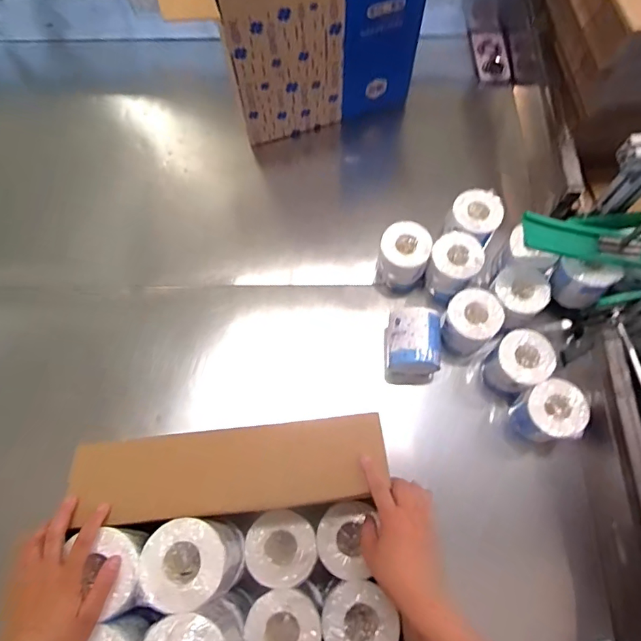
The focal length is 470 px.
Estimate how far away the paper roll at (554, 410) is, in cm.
83.5
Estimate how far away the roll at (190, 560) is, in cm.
58.6
